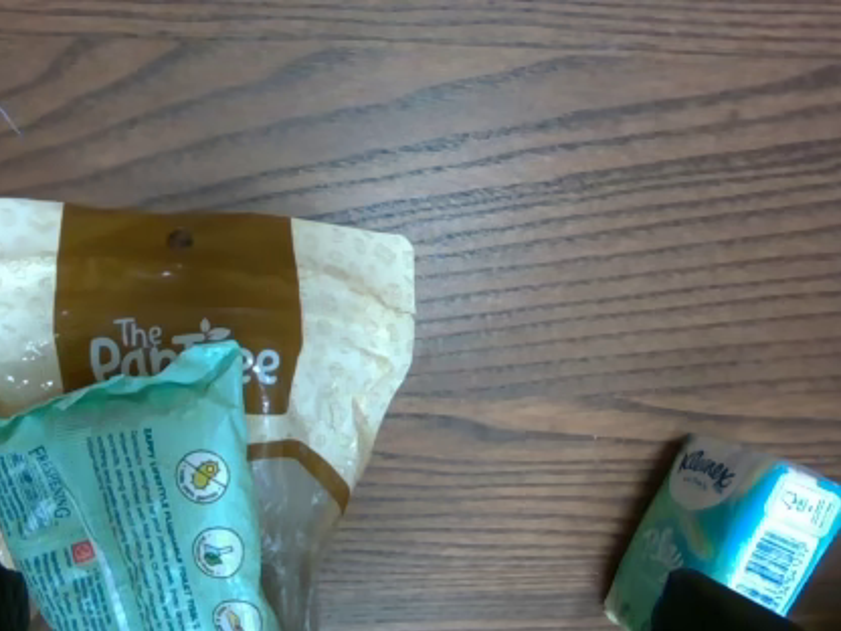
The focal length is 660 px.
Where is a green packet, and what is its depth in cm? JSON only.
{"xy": [114, 472], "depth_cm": 15.8}
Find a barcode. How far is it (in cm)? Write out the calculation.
Pixel: (779, 559)
Opposite edges: (752, 553), (799, 580)
Apparent size = √((799 − 752)² + (580 − 553)²) = 54 px
Physical size ≈ 1.5 cm
Depth = focal length × physical size ÷ apparent size = 660 × 1.5 ÷ 54 = 18.3 cm
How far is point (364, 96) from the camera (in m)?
0.22
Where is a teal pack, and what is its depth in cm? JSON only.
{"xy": [742, 518], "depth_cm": 19.4}
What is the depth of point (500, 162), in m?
0.23
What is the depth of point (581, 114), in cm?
22.7
